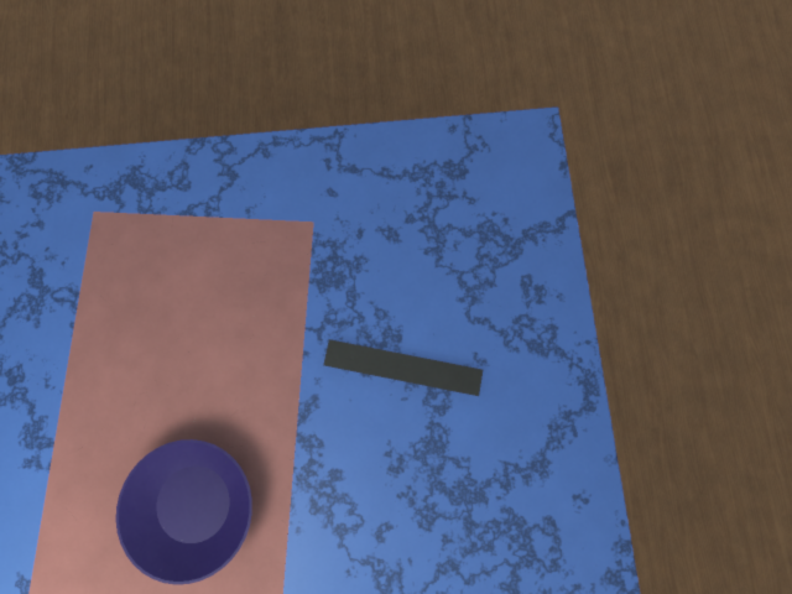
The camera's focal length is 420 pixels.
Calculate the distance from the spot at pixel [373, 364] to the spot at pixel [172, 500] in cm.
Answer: 27.0 centimeters
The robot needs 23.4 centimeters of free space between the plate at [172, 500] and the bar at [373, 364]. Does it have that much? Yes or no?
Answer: no
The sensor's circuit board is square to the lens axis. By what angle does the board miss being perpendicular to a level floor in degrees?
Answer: 81 degrees
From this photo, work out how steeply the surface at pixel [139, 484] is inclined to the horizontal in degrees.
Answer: 38 degrees
